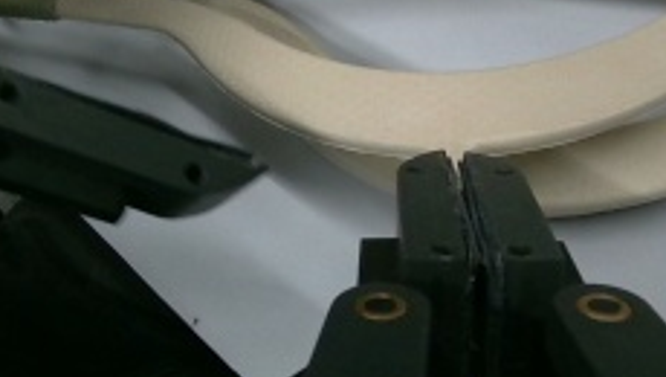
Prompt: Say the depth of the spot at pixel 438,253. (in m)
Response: about 0.073 m

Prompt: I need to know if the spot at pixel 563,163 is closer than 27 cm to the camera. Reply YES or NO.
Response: YES

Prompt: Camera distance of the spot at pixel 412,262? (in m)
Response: about 0.072 m

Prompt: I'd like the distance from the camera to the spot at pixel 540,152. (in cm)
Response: about 11.2 cm

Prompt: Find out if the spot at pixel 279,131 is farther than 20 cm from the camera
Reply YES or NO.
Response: NO

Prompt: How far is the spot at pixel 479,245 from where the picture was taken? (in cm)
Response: about 7.8 cm

